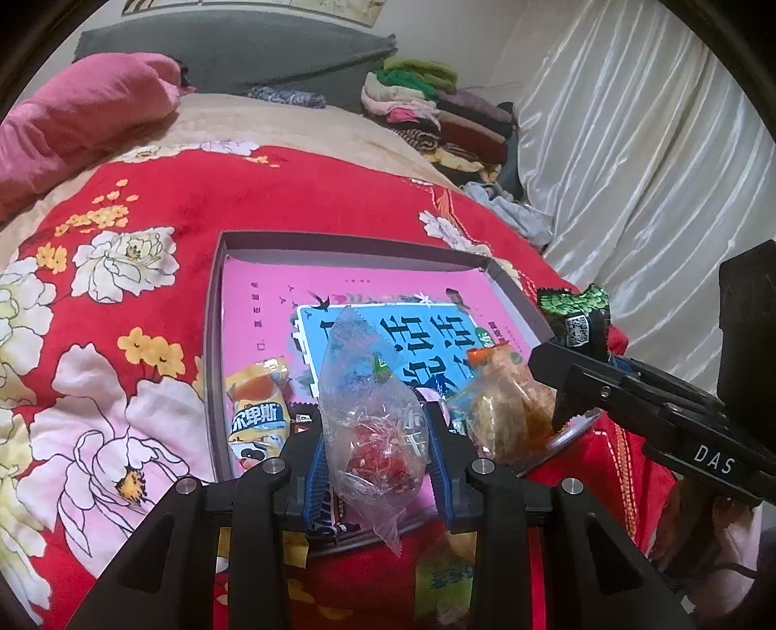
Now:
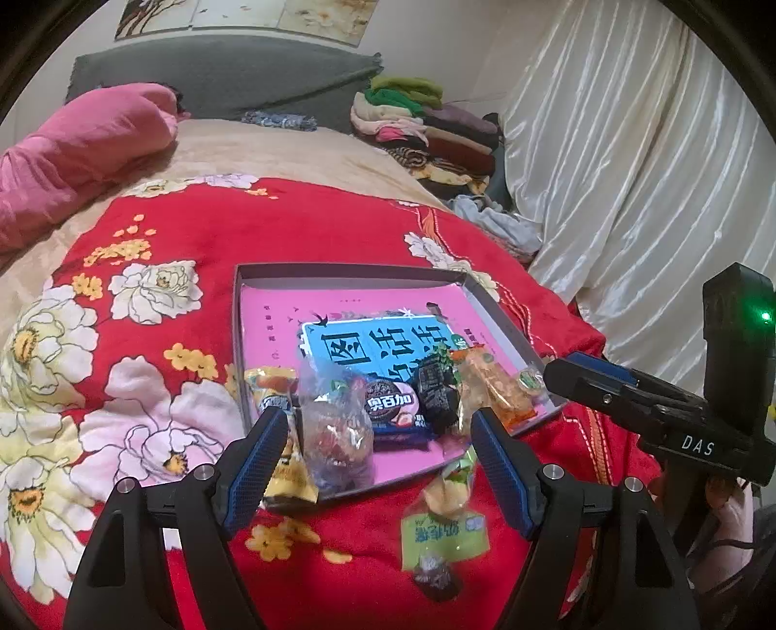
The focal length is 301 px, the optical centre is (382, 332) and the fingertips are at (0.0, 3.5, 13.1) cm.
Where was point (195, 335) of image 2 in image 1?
[160, 318]
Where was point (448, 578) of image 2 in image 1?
out of view
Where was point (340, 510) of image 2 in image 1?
[342, 560]
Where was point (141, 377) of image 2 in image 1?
[92, 370]
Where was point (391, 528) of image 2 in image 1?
[403, 575]
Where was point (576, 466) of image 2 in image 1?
[602, 486]
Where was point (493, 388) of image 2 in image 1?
[526, 397]
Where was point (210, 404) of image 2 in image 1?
[172, 410]
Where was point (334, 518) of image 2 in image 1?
[334, 570]
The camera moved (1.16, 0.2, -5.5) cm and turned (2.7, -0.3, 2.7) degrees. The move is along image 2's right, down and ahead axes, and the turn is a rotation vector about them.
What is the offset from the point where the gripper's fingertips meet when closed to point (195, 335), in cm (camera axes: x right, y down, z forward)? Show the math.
In image 1: (160, 318)
Lens distortion: too large to triangulate
Estimated depth ≈ 20.2 cm
Right of the camera ≈ -14.6 cm
Down from the camera ≈ 0.3 cm
Offset = (right, down, depth) - fingertips = (-14.6, 0.3, 20.2) - (0.0, 3.5, 13.1) = (-14.6, -3.2, 7.1) cm
Would the fingertips close on that exact spot? no
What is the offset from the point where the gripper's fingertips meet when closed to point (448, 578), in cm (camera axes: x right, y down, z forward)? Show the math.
In image 1: out of view, so can't triangulate
Estimated depth ≈ 13.7 cm
Right of the camera ≈ 4.1 cm
Down from the camera ≈ 15.4 cm
Offset = (right, down, depth) - fingertips = (4.1, 15.4, 13.7) - (0.0, 3.5, 13.1) = (4.1, 11.9, 0.6) cm
Would the fingertips close on that exact spot? no
